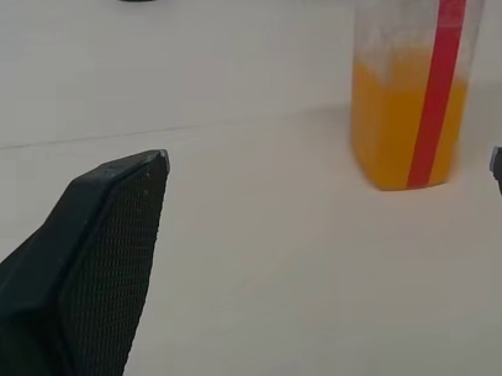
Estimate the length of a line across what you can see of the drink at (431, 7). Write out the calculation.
Physical span: about 5.6 cm
Edge pixels: (356, 1), (482, 11)
Span in the image = sqrt((482 - 356)^2 + (11 - 1)^2) = 126 px
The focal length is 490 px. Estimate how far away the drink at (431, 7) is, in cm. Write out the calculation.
Distance = focal length * physical span / span in the image = 490 * 5.6 / 126 = 21.8 cm
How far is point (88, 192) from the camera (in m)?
0.075
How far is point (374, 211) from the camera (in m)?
0.235
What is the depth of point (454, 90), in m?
0.214
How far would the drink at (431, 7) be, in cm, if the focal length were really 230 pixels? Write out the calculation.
Distance = focal length * physical span / span in the image = 230 * 5.6 / 126 = 10.2 cm
